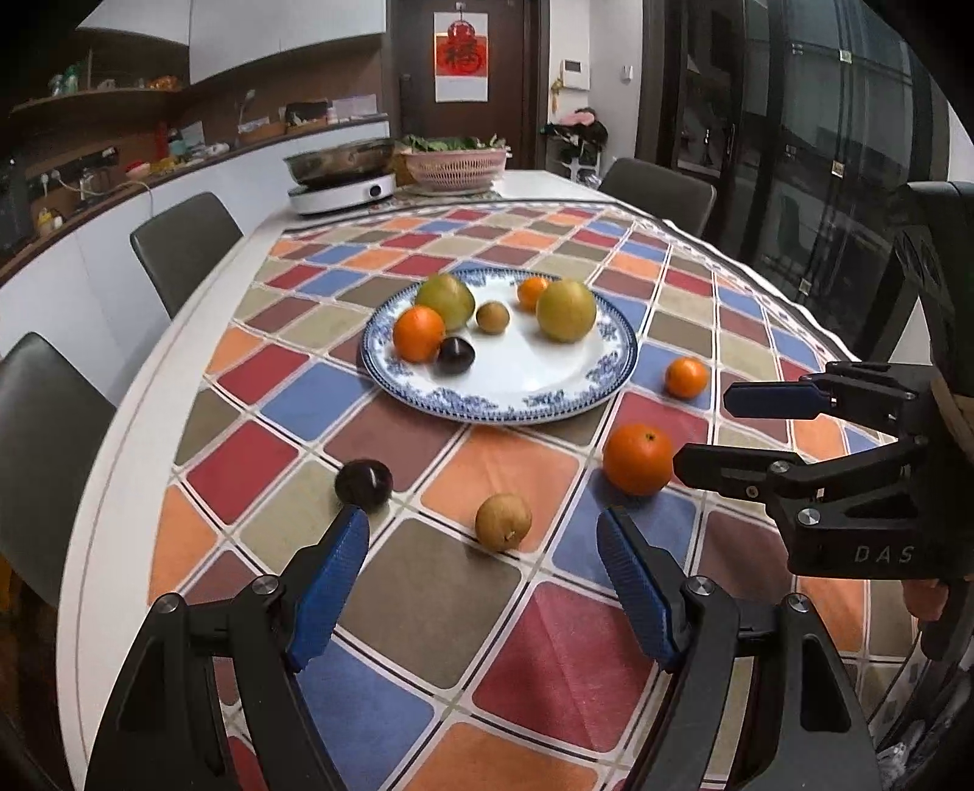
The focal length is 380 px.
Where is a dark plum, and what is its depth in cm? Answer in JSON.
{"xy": [363, 484], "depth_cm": 17.6}
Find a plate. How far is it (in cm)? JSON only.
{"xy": [522, 377], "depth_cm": 26.1}
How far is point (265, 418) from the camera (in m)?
0.237
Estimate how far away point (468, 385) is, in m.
0.252
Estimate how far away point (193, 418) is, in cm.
23.5
